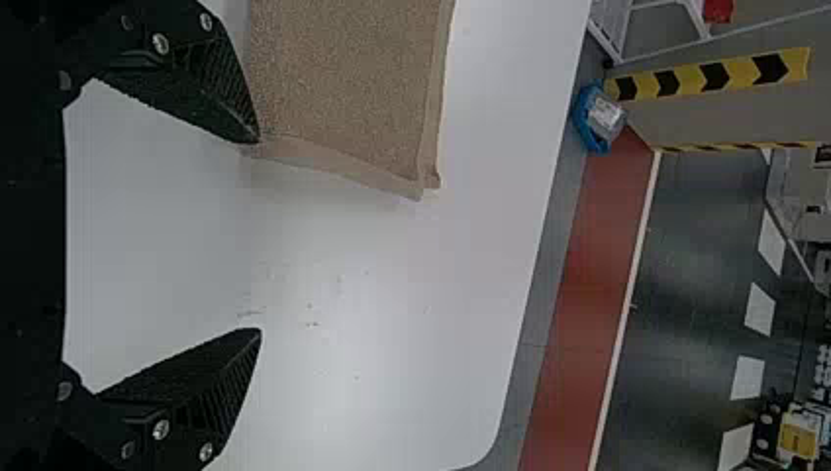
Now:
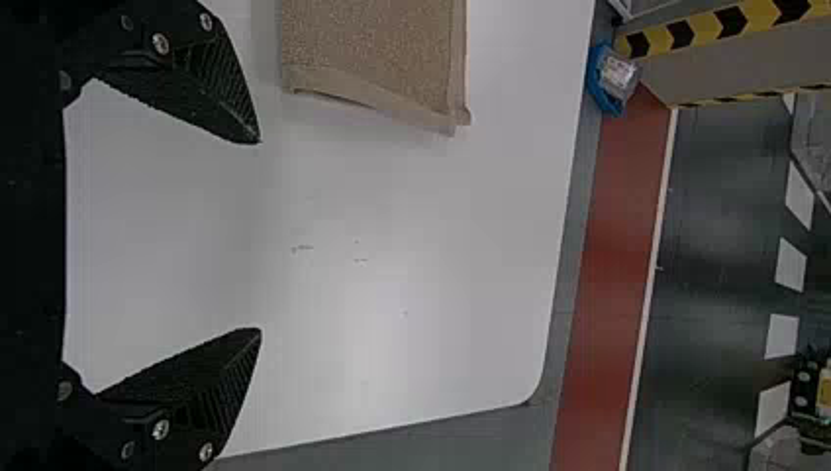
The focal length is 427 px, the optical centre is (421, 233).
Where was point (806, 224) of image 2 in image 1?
[776, 270]
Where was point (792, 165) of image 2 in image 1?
[766, 213]
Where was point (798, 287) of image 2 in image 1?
[766, 331]
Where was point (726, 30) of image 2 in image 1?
[709, 84]
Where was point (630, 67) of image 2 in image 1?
[617, 110]
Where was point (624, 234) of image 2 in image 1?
[601, 270]
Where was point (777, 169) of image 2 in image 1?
[752, 216]
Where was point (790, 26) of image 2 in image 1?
[769, 87]
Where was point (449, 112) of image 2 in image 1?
[418, 177]
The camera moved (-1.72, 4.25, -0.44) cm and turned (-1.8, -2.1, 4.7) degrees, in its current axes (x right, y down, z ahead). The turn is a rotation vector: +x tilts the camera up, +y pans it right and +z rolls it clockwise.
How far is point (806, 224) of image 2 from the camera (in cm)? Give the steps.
Match in image 1: (776, 270)
Lens distortion: small
Without the rotation = (776, 270) rotated by (1.8, 2.1, -4.7) degrees = (804, 227)
Shift in y = 227 − 224 = 3 px, too small to triangulate
Estimated depth ≈ 612.4 cm
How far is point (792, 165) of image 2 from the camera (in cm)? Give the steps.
Match in image 1: (766, 213)
Lens distortion: small
Without the rotation = (766, 213) rotated by (1.8, 2.1, -4.7) degrees = (790, 169)
Shift in y = 169 − 165 = 4 px, too small to triangulate
Estimated depth ≈ 521.5 cm
